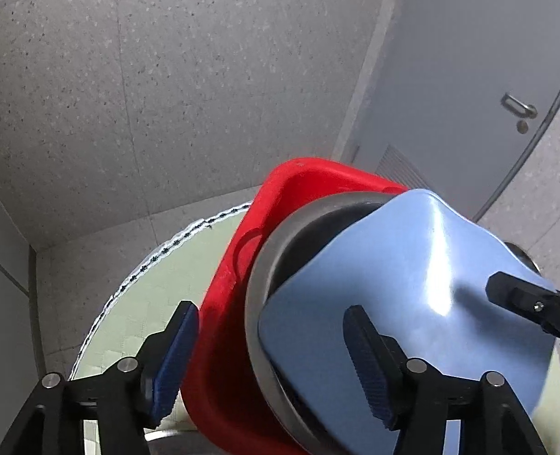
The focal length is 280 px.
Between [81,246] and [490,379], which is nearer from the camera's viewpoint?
[490,379]

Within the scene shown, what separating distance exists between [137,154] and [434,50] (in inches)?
50.72

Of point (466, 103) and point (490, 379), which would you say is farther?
point (466, 103)

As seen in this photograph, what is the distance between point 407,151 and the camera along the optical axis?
3.920ft

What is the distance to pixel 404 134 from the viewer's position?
117.9 centimetres

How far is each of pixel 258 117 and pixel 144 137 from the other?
1.747 ft

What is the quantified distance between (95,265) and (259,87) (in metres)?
1.113

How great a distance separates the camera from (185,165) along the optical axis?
48.96 inches

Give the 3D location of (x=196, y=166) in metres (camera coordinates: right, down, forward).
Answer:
(-0.393, -0.290, 1.291)

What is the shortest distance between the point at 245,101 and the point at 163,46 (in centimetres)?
46.1

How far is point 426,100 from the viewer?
0.995 m

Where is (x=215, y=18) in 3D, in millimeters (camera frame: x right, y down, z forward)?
(-219, -740, 789)

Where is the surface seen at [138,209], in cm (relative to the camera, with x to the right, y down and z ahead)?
(-69.0, -9.0, 127.4)

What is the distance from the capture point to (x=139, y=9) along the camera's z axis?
612 millimetres

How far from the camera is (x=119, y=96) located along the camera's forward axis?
811 millimetres

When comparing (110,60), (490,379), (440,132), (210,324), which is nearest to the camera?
(490,379)

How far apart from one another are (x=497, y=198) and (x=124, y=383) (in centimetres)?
115.8

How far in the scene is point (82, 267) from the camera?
1111 mm

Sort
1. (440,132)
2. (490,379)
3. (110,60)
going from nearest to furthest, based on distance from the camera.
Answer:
(490,379), (110,60), (440,132)

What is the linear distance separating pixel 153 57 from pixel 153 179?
57.0 cm

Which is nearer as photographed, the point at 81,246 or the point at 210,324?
the point at 210,324

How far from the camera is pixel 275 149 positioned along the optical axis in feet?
4.916

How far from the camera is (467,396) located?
63 millimetres
